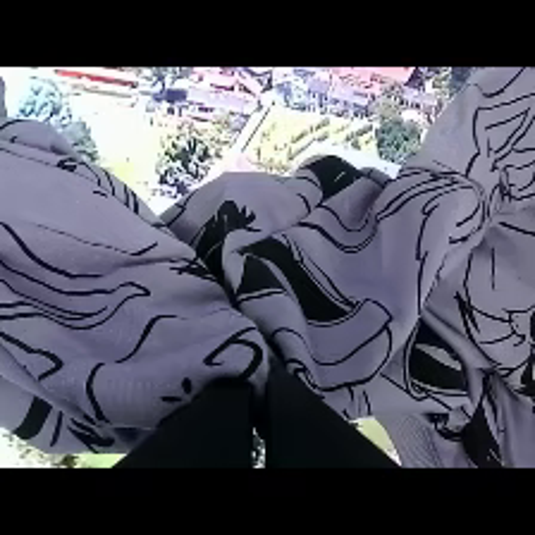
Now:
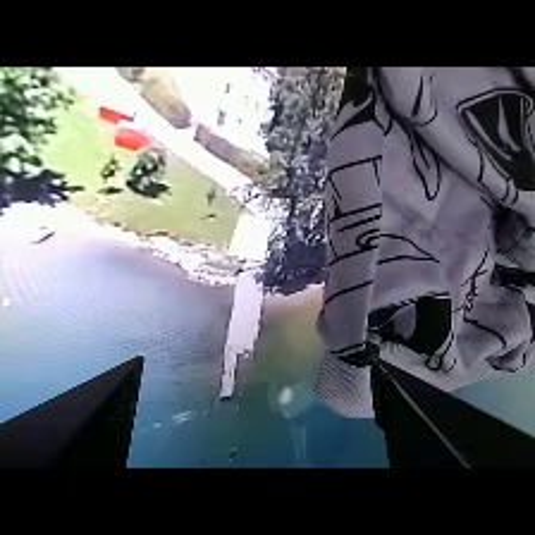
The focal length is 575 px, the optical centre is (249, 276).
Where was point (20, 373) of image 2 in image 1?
out of view
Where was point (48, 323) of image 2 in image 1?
out of view
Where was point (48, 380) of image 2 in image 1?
out of view
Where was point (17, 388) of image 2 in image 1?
out of view
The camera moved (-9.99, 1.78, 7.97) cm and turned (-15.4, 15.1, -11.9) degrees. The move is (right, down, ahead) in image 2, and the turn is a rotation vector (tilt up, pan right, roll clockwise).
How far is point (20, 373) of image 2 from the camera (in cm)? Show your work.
In image 1: out of view, so can't triangulate
Depth by eye ≈ 21.6 cm
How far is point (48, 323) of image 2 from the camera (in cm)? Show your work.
In image 1: out of view, so can't triangulate
Depth by eye ≈ 21.4 cm
